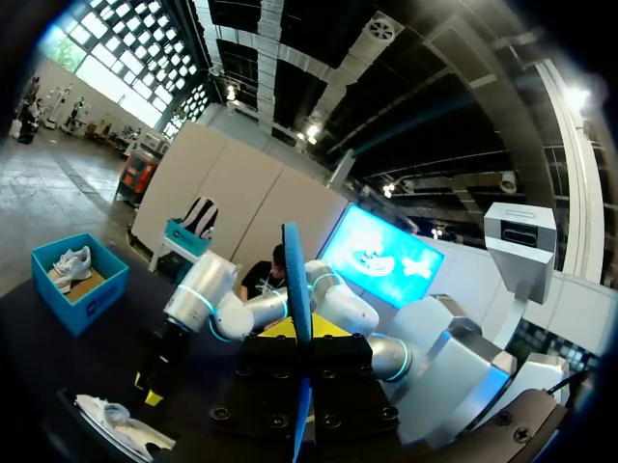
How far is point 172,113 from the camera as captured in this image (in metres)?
4.687

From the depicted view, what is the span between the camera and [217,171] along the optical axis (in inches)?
82.89

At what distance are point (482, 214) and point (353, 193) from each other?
4650 mm

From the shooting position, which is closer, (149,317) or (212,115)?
(149,317)

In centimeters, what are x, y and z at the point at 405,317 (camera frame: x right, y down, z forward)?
(28.2, 23.6, 50.9)

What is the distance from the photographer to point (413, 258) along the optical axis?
1.672 metres

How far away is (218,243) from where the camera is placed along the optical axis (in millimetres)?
2117

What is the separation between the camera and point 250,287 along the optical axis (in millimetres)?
1705

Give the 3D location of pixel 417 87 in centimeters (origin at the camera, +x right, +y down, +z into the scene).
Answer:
(217.4, -294.6, 278.3)

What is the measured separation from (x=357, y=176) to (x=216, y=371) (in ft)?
24.023

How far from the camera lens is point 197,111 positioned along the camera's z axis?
5902mm

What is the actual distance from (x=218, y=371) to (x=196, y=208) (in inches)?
57.05

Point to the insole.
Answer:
(298, 280)

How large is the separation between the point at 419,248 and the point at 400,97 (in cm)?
364.7

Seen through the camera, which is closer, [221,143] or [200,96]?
[221,143]

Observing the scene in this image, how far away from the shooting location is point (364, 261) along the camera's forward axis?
1839mm

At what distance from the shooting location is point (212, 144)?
2095 mm

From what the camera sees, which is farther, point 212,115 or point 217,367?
point 212,115
